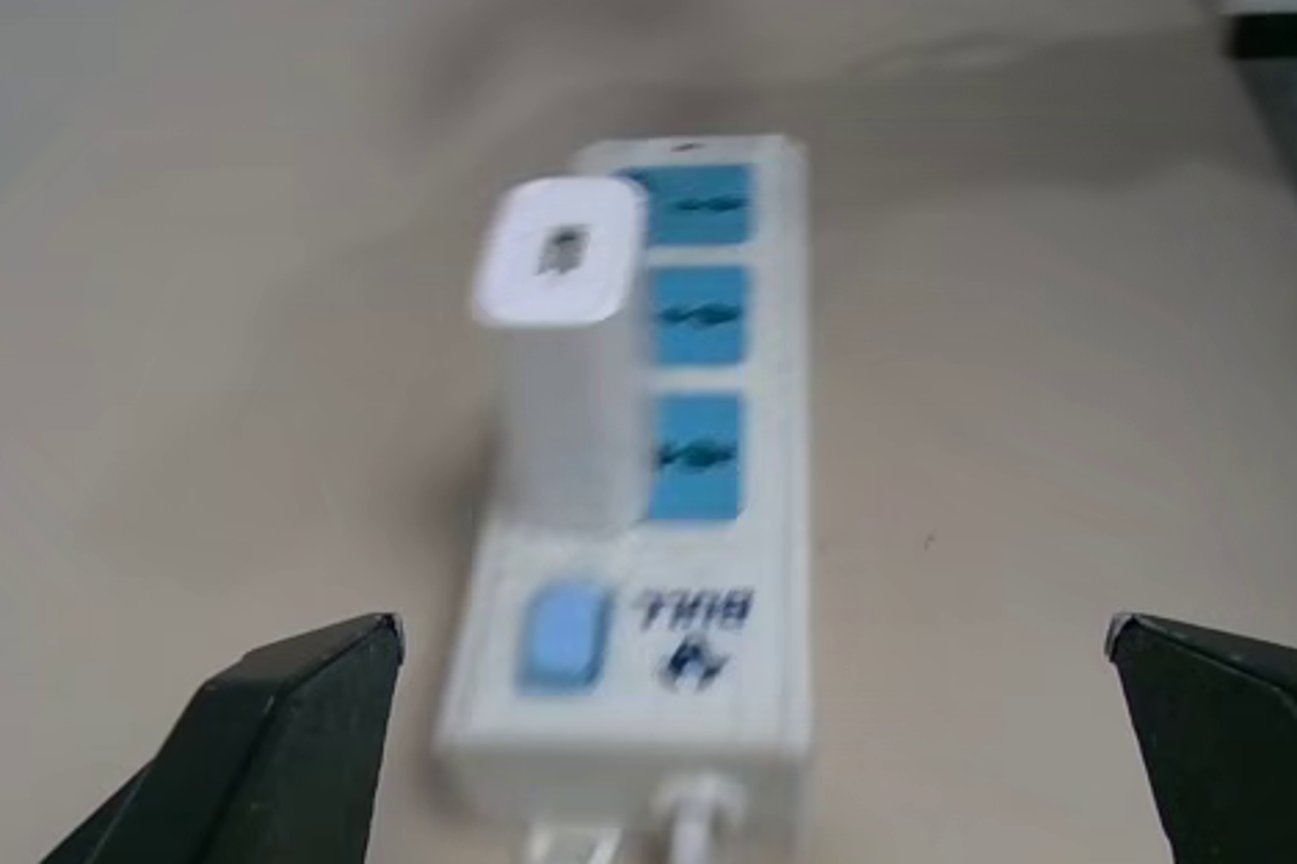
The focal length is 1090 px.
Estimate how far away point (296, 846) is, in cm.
7.7
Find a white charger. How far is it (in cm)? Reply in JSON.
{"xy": [556, 357], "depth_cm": 15.8}
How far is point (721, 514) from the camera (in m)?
0.186
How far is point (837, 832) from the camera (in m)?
0.188
